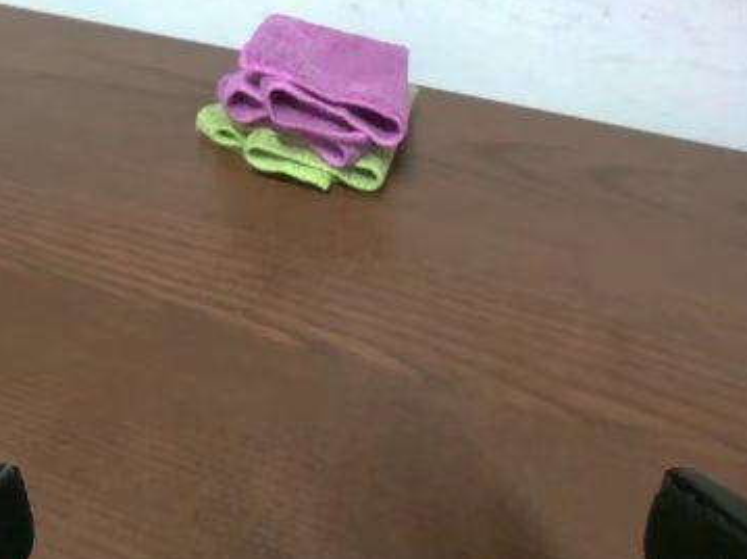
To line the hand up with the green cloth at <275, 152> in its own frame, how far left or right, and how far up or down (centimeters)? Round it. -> 4 centimeters left / 6 centimeters down
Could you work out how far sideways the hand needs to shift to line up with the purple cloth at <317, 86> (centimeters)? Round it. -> 1 centimeter left
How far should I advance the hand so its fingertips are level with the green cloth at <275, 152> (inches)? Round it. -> approximately 14 inches
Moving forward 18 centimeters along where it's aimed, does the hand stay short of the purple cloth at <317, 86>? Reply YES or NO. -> YES
